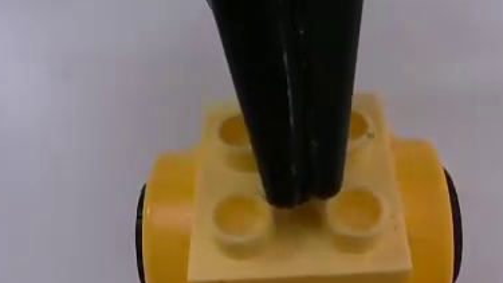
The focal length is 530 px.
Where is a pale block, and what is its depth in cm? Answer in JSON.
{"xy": [299, 279], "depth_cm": 7.7}
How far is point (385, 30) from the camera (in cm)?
17.8
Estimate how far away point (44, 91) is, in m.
0.161
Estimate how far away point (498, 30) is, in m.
0.177
